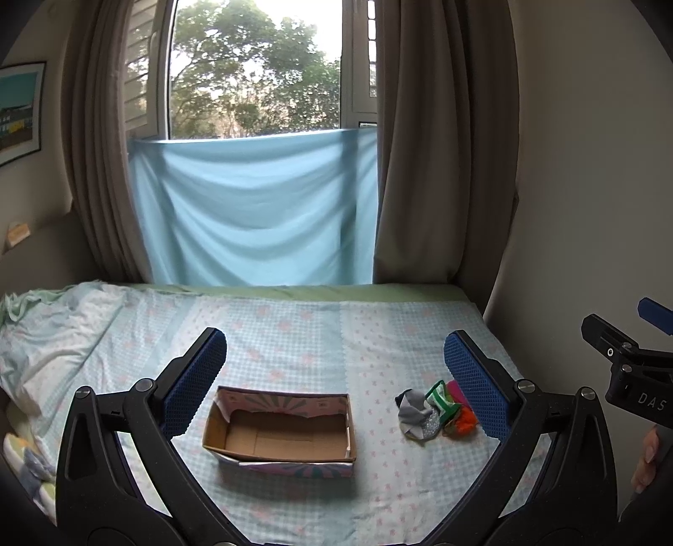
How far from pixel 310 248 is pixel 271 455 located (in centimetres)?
92.1

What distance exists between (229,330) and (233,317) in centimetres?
6.8

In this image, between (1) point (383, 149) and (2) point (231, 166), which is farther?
(2) point (231, 166)

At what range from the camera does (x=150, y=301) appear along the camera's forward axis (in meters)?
0.90

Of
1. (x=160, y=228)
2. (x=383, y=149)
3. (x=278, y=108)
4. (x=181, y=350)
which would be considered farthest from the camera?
(x=160, y=228)

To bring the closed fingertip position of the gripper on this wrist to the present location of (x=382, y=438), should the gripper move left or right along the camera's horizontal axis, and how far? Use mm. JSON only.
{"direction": "right", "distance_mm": 109}

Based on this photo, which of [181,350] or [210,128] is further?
[210,128]

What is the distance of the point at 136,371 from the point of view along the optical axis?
1.954ft

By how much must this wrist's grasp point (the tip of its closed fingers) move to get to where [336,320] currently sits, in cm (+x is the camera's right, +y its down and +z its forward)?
(-0.1, 18.2, 74.5)

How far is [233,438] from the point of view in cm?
47.4

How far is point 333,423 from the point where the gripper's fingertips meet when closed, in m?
0.55

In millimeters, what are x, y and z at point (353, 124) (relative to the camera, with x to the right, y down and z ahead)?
(67, -561, 991)

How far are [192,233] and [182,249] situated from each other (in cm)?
12.3

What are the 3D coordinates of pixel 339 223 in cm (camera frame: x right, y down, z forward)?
(1.2, -15.6, 118.1)

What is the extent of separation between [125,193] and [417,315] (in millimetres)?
1333

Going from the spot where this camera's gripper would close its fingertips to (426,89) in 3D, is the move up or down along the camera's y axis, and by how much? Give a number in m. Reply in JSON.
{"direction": "up", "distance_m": 0.613}

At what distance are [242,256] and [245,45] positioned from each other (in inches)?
40.66

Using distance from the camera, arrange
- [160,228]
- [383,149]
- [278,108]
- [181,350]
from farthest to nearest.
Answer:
[160,228] → [278,108] → [383,149] → [181,350]

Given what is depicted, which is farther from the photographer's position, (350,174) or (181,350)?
(350,174)

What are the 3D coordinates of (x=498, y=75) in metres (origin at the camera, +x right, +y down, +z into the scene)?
(0.613, -0.692, 0.657)

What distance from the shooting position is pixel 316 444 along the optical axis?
0.49m

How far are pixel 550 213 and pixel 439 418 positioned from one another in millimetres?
733

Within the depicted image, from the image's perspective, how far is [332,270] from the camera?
129.6cm

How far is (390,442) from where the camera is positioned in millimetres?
488

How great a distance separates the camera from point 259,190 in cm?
108.5

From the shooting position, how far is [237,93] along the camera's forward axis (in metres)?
0.92

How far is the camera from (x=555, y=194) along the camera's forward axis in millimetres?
616
